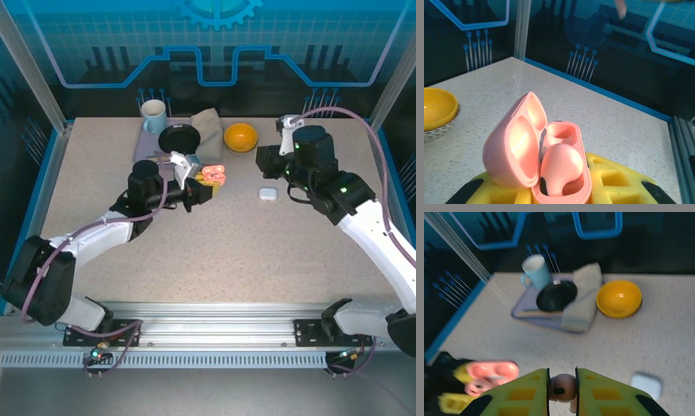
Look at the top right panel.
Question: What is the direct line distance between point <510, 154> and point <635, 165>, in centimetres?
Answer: 43.1 centimetres

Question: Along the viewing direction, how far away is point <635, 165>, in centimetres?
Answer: 40.2 centimetres

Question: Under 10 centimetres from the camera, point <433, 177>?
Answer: No

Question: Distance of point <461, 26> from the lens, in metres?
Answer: 0.502 metres

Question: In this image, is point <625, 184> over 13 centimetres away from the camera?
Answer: No

